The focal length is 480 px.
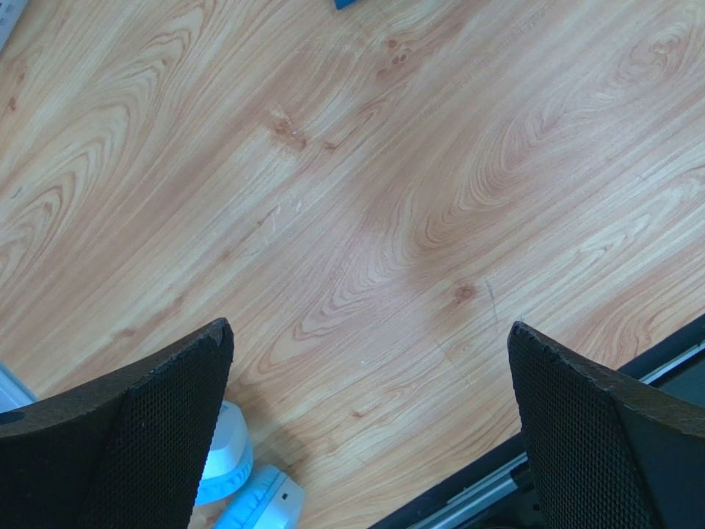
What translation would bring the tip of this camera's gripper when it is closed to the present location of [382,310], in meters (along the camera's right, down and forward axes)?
(0.018, 0.014, 0.208)

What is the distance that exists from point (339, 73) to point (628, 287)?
0.25 meters

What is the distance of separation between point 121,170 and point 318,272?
0.17m

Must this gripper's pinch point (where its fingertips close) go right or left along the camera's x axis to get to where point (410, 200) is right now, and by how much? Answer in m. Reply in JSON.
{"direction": "right", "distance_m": 0.036}

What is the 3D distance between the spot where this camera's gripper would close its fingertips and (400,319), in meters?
0.21

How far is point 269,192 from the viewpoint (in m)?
0.35

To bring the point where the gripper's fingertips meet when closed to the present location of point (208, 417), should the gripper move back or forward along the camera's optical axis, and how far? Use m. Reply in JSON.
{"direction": "back", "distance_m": 0.022}

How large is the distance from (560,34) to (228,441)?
1.127 feet

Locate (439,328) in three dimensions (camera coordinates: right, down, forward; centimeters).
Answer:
(6.5, 4.8, 35.4)

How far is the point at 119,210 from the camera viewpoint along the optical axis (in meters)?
0.37

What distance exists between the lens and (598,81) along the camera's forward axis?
29.9 centimetres

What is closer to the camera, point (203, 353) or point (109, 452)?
point (109, 452)

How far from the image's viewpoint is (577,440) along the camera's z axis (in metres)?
0.10

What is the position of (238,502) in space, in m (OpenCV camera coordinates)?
(-0.079, 0.165, 0.330)

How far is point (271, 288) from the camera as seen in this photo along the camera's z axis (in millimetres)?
366

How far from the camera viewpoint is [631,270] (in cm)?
32.3

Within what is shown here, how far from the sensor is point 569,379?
0.325 ft

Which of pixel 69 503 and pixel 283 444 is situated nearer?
pixel 69 503

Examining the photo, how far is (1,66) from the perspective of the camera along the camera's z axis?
1.170ft

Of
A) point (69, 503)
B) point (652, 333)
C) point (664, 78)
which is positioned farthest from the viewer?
point (652, 333)

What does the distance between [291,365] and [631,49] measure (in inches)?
12.69

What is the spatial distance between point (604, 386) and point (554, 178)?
25.6 cm

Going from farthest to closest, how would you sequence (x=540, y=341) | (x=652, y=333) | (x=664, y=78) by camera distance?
(x=652, y=333)
(x=664, y=78)
(x=540, y=341)

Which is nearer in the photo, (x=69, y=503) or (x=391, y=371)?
(x=69, y=503)

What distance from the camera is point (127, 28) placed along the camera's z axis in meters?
0.34

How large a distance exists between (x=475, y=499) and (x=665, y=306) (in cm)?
21.0

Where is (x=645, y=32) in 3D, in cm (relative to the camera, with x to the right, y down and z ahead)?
(18.3, -14.4, 28.9)
